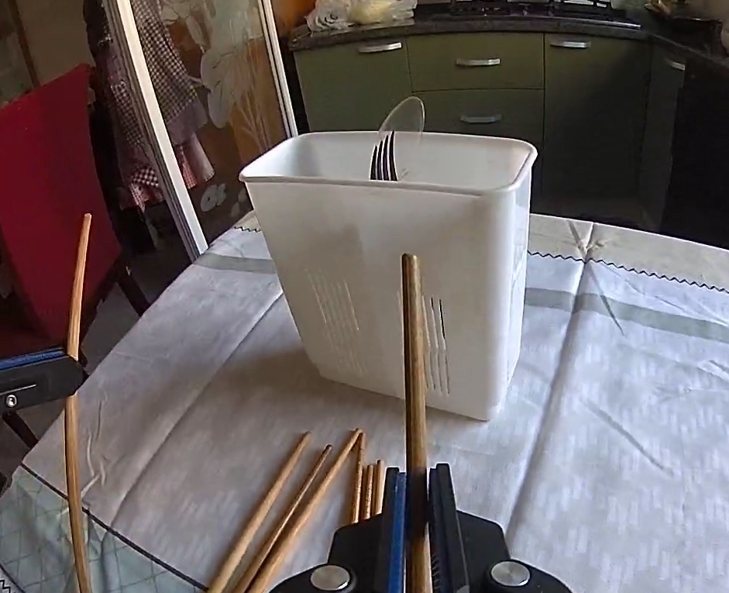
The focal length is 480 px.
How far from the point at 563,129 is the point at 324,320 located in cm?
163.8

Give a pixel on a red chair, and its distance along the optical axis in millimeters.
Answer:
(42, 184), 890 millimeters

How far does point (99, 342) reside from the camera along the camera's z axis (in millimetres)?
1699

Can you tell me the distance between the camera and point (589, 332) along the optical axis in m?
0.323

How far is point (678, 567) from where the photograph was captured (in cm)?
17.9

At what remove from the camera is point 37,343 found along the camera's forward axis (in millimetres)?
950

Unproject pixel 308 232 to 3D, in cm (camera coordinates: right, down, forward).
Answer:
(-2.9, -3.3, 24.2)

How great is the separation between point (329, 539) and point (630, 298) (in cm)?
29.3

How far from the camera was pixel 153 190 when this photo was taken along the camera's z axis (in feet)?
4.380

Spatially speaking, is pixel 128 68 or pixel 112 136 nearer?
pixel 128 68

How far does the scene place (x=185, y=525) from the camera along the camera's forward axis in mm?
258

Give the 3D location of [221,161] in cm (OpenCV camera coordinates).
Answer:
(-37.4, -35.8, 117.6)

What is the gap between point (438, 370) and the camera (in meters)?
0.265

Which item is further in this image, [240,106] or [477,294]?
[240,106]

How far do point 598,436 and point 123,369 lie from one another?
0.386m

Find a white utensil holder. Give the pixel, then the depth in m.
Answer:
(362, 259), 0.237 m

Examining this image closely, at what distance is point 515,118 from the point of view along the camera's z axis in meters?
1.605

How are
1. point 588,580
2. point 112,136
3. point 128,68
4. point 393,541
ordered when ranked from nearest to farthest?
point 393,541
point 588,580
point 128,68
point 112,136

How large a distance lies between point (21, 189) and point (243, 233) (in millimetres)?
684
